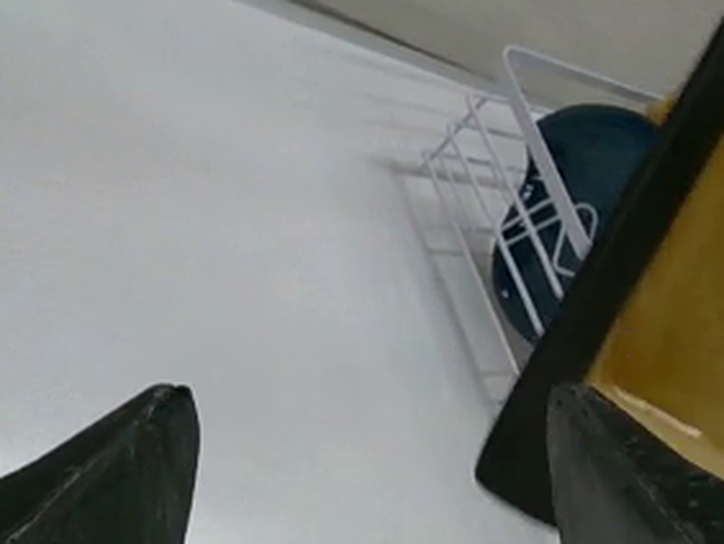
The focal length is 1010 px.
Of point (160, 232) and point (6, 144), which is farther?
point (160, 232)

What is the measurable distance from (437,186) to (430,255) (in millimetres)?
69

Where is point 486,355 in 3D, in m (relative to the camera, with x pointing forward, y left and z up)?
(0.653, -0.082, -0.055)

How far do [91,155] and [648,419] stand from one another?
350 mm

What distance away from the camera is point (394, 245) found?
648mm

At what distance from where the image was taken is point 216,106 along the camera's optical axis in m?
0.603

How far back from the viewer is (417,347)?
612mm

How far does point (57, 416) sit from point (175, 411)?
31.3 centimetres

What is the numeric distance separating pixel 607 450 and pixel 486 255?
610mm

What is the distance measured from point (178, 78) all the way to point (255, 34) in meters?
0.092

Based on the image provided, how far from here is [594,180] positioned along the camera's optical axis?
0.642 m

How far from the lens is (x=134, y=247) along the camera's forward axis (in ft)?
1.657

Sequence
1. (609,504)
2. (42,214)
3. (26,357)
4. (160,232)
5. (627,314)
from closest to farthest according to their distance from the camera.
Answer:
(609,504)
(627,314)
(26,357)
(42,214)
(160,232)

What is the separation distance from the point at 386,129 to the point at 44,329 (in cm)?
33.1

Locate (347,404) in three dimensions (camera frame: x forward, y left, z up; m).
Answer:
(0.547, 0.007, -0.072)

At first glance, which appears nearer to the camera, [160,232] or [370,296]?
[160,232]

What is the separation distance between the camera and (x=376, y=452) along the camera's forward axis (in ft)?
1.781

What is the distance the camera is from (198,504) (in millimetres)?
453

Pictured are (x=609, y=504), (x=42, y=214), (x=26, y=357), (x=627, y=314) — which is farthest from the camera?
(x=42, y=214)

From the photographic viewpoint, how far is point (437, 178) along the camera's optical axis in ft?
2.365

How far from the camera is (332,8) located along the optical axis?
773 millimetres

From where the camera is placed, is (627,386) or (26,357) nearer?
(627,386)

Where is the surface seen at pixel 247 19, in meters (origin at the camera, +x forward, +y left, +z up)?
(0.670, 0.075, 0.167)
